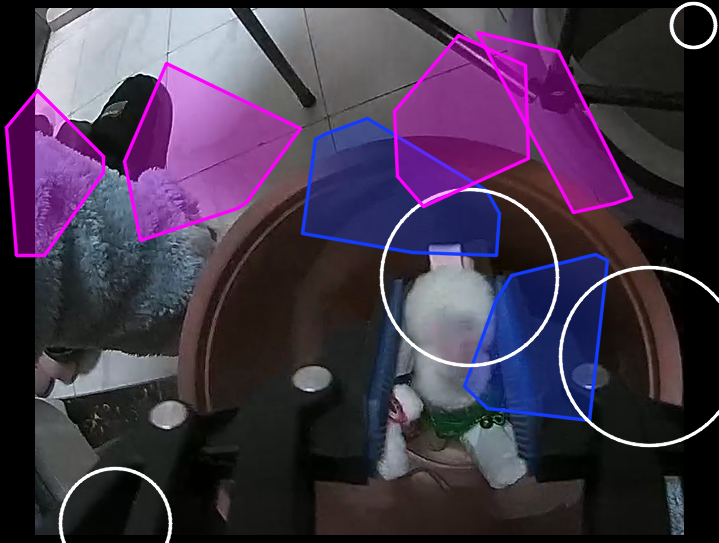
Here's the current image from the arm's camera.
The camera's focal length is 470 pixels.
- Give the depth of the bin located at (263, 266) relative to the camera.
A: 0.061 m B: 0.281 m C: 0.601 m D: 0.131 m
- B: 0.281 m
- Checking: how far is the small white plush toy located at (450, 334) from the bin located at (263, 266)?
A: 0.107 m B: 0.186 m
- B: 0.186 m
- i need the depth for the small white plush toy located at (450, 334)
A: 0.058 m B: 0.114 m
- B: 0.114 m
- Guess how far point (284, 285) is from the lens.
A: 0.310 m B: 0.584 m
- A: 0.310 m
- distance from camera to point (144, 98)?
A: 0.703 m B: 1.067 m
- A: 0.703 m
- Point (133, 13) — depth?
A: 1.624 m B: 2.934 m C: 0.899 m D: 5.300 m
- C: 0.899 m
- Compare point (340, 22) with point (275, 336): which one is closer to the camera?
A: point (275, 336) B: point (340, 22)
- A: point (275, 336)
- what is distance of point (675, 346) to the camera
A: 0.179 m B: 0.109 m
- A: 0.179 m
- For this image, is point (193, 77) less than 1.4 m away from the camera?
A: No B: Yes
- B: Yes
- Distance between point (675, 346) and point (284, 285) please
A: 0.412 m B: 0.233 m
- B: 0.233 m
